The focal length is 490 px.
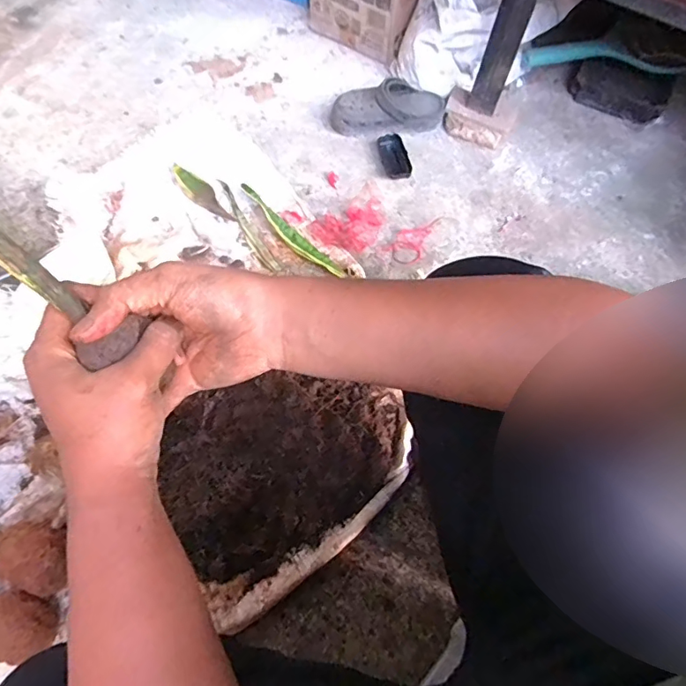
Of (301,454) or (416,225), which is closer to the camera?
(301,454)

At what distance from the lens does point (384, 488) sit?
29.10 inches

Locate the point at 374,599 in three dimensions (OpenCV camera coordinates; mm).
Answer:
(44, 362, 699)

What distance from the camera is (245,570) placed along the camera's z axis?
69.5cm

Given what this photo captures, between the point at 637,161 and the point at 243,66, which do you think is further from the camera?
the point at 243,66

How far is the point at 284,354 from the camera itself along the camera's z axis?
0.33 m

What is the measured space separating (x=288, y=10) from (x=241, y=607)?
1.28 m

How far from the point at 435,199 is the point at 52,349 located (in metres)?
0.81

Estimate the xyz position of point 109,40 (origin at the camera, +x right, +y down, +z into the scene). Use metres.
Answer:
(-0.537, -0.698, 1.140)

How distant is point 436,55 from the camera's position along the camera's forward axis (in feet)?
3.24

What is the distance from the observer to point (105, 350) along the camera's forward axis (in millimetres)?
297

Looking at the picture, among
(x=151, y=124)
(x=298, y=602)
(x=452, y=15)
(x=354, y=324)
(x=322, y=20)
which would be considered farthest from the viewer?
(x=322, y=20)

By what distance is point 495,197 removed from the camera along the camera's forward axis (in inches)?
38.19

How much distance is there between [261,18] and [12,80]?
57.5cm

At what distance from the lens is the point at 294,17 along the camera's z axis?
3.914ft

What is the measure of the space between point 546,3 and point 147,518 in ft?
3.66

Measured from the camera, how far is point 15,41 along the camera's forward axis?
1134mm

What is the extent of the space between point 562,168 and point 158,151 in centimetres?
81.7

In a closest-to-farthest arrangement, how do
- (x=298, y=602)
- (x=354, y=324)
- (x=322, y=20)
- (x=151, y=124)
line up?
(x=354, y=324)
(x=298, y=602)
(x=151, y=124)
(x=322, y=20)

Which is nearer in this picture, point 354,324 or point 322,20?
point 354,324

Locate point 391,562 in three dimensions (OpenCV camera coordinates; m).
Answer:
(0.071, 0.318, 0.718)

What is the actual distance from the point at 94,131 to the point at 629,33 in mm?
1103

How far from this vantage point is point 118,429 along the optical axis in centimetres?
28.9
